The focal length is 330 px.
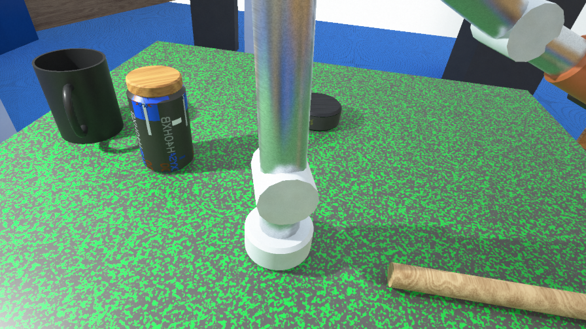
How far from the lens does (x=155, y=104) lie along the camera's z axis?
38.8cm

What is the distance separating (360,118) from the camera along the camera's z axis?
62.1 centimetres

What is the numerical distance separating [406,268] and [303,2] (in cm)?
26.4

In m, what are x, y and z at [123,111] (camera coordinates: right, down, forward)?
(-0.290, -0.092, 0.573)

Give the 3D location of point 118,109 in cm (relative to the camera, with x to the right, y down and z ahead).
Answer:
(-27.0, -8.6, 51.7)

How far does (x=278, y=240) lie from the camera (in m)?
0.336

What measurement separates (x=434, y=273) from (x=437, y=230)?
0.092 metres

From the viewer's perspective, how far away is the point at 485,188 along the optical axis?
0.487 meters

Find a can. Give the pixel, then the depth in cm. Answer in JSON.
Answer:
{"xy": [324, 112], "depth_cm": 55.5}

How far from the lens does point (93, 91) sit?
1.501 ft

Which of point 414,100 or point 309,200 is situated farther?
point 414,100

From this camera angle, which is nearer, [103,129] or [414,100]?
[103,129]

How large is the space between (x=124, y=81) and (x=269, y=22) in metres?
0.556

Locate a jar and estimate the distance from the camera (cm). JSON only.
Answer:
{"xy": [160, 117], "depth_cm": 39.9}

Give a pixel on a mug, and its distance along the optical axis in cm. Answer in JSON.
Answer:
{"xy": [84, 93], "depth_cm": 45.0}

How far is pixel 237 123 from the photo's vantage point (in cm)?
57.3

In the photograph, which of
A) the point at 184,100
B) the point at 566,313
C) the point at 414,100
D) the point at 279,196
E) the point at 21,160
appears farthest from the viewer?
the point at 414,100

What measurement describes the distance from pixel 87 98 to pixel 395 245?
446mm

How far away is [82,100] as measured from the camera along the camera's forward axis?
45.4 centimetres

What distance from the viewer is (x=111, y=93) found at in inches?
19.25
